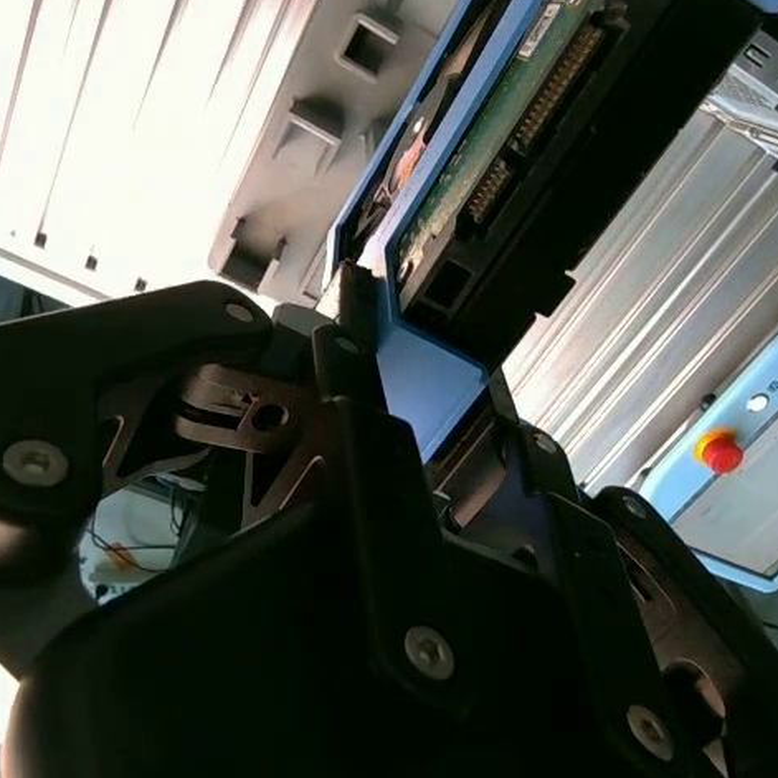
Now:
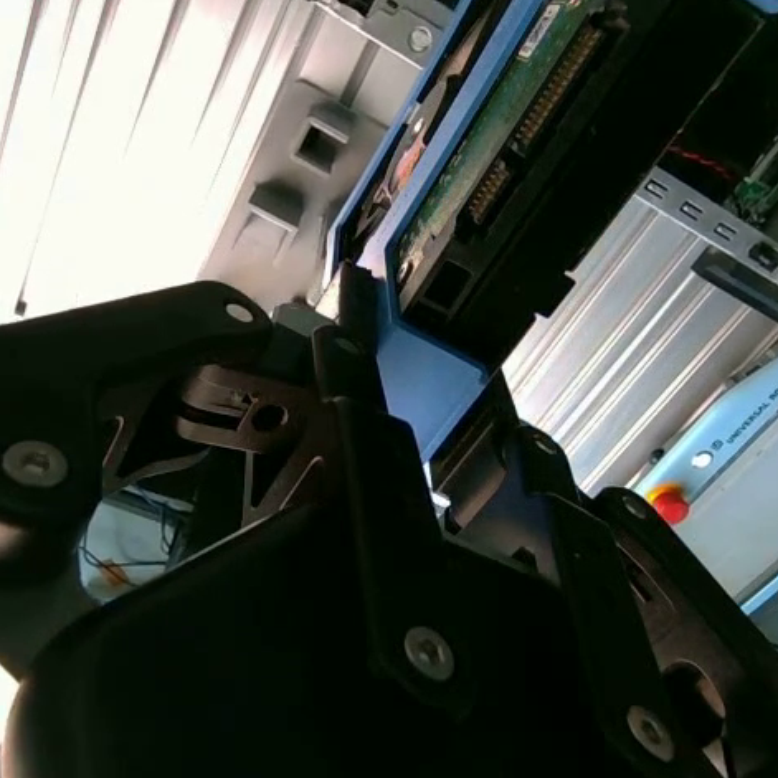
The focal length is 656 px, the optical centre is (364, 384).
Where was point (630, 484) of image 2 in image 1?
[676, 435]
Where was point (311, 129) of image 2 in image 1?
[358, 28]
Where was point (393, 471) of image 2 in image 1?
on the gripper
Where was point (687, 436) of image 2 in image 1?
[742, 379]
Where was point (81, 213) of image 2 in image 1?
[107, 133]
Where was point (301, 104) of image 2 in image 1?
[345, 9]
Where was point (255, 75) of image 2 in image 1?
out of view
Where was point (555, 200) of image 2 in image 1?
moved
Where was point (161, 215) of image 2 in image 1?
[191, 135]
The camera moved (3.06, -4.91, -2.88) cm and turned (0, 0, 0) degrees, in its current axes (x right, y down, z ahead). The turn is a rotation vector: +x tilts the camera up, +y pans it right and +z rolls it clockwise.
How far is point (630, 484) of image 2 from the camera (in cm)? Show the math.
Same point in image 1: (676, 435)
Lens distortion: small
With the camera's turn undone = (676, 435) rotated by (0, 0, 0) degrees = (676, 435)
Parallax in y = 435 - 484 = -49 px
Pixels from centre = 435 - 384 = 51 px
Depth = (focal length · move down - pixels from centre · move ahead) / parallax = (656 · (-4.91) - 51 · (-2.88)) / (-49) = (-3220.96 - (-146.88)) / (-49) = -3074.08 / (-49) = 62.7 cm
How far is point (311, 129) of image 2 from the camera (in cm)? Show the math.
Same point in image 1: (358, 28)
Lens distortion: small
With the camera's turn undone = (358, 28) rotated by (0, 0, 0) degrees = (358, 28)
Parallax in y = 28 - 129 = -101 px
Pixels from centre = 28 - 384 = -356 px
Depth = (focal length · move down - pixels from centre · move ahead) / parallax = (656 · (-4.91) - (-356) · (-2.88)) / (-101) = (-3220.96 - 1025.28) / (-101) = -4246.24 / (-101) = 42.0 cm
